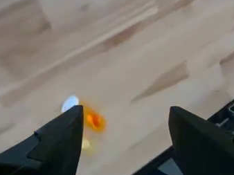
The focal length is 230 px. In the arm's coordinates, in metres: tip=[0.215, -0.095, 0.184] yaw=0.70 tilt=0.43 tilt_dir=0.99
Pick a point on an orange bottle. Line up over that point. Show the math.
Orange bottle: at (88, 118)
Spot straight below the gripper: (52, 58)
Gap right in the image ≈ 0.045 m
Gap up in the image ≈ -0.091 m
Image right, in the arm's axes = (cos(yaw), sin(yaw)) = (cos(0.70), sin(0.70)) = (0.765, 0.644)
Image up, in the arm's axes = (-sin(yaw), cos(yaw)) = (-0.644, 0.765)
Move = gap right × image right + gap up × image up = 0.045 × (0.765, 0.644) + (-0.091) × (-0.644, 0.765) = (0.093, -0.041) m
New position = tip + move = (0.215, -0.095) + (0.093, -0.041) = (0.308, -0.136) m
Distance to move = √(0.093² + (-0.041)²) = 0.102 m
Lined up before the move (within 0.02 m)? 0.102 ≥ 0.02, so no
